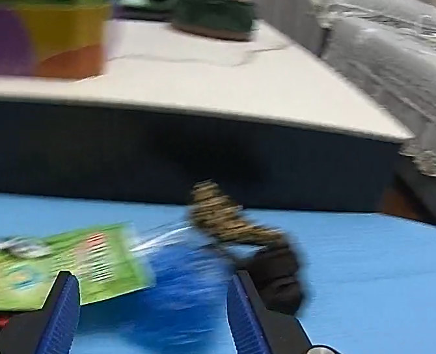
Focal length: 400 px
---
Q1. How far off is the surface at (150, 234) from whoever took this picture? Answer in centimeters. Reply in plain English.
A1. It's roughly 31.5cm from the lens.

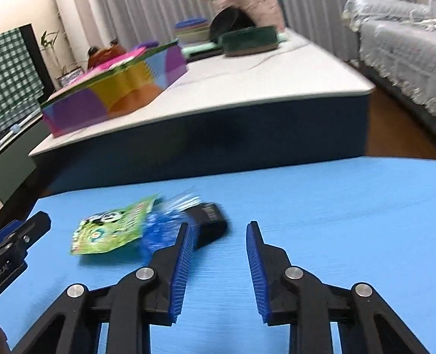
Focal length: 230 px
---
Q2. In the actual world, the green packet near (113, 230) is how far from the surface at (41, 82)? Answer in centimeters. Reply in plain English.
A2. That's roughly 160.1cm.

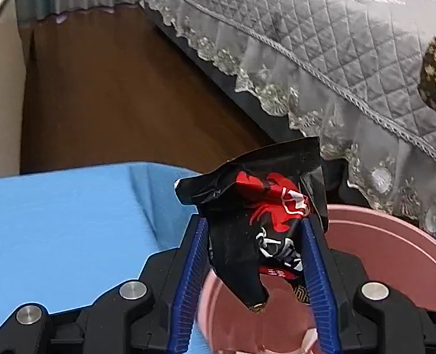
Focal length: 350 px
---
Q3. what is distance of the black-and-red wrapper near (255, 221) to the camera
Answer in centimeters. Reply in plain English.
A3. The depth is 11.8cm.

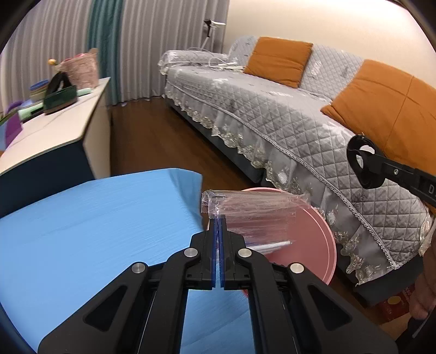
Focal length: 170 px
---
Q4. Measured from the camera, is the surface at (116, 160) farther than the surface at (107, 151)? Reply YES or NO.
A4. YES

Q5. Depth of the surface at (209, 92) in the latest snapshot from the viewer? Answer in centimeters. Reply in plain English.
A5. That's 78.0cm.

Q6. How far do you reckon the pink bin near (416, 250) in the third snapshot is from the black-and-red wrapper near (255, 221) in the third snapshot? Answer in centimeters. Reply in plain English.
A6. Around 27.3cm, point to point.

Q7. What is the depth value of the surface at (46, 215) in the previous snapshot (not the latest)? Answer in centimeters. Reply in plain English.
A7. Looks like 26.3cm.

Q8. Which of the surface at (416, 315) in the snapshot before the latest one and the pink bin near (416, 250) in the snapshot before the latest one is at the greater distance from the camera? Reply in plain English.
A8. The pink bin near (416, 250) in the snapshot before the latest one is further.

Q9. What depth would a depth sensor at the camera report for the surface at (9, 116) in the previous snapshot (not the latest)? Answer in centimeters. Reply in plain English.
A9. Looks like 48.5cm.

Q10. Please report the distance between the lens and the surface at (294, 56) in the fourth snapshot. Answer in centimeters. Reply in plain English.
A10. The depth is 84.8cm.

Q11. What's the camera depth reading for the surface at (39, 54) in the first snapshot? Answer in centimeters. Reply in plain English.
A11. The surface at (39, 54) in the first snapshot sits about 30.4cm away.

